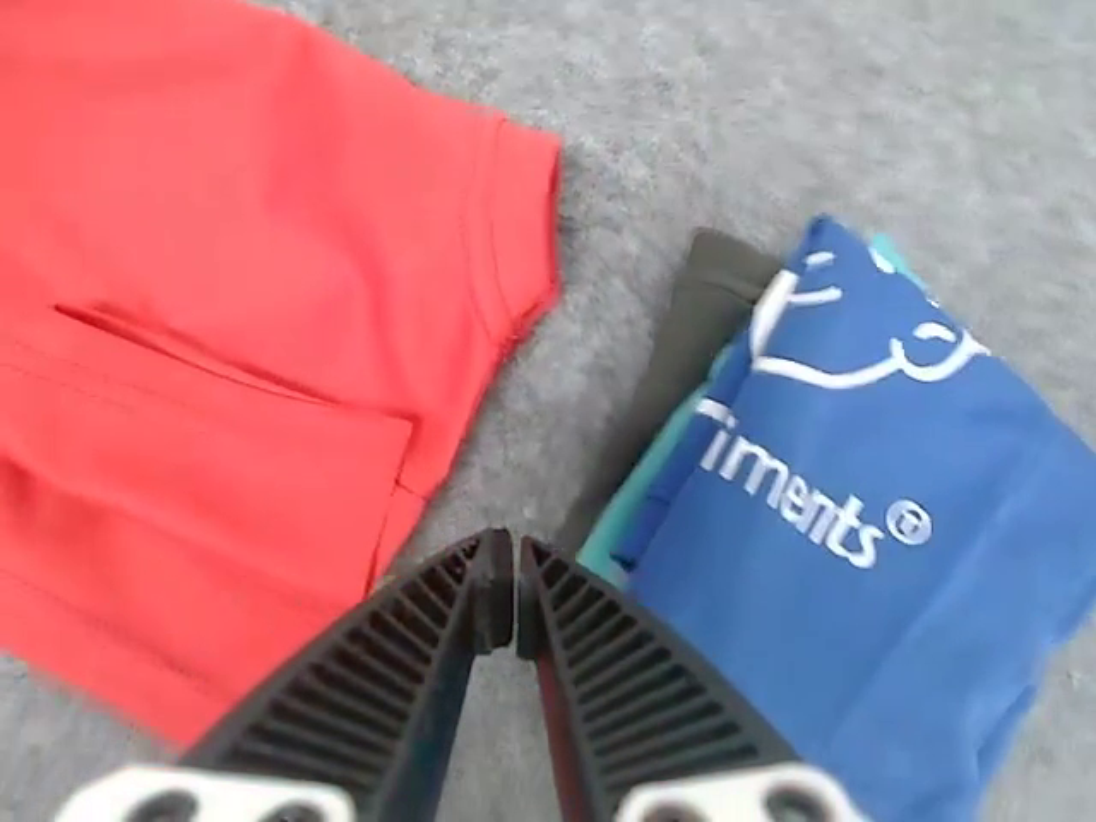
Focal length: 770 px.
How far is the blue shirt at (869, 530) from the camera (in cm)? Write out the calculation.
Real span ~ 13.2 cm
Endpoints: (709, 390), (1038, 678)
Span in pixels = sqrt((1038 - 709)**2 + (678 - 390)**2) = 437 px
Depth = focal length * real span / span in pixels = 770 * 13.2 / 437 = 23.3 cm
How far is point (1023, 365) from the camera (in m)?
0.33
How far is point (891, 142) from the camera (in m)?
0.31
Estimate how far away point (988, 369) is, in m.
0.23
